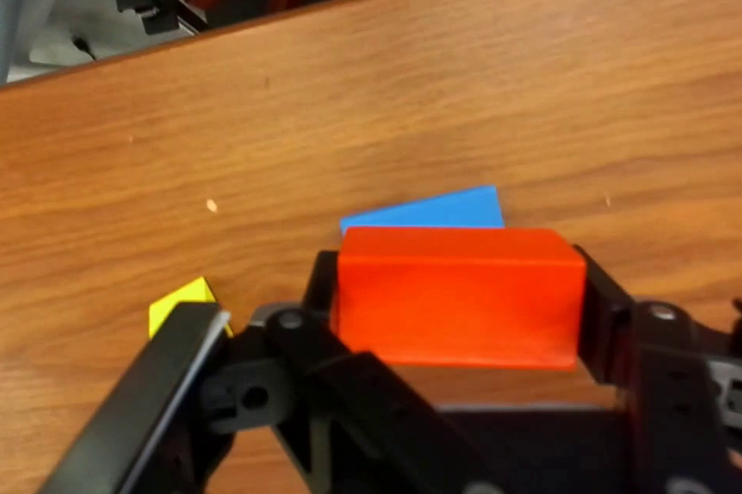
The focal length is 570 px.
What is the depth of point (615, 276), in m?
0.237
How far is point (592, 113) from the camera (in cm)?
23.7
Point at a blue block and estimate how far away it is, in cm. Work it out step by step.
Location: (465, 209)
Endpoints: (365, 212), (499, 206)
Apparent span = √((499 − 365)² + (212 − 206)²) = 134 px
Physical span ≈ 5.3 cm
Depth = focal length × physical span / apparent span = 570 × 5.3 / 134 = 22.5 cm
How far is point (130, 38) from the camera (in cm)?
101.4
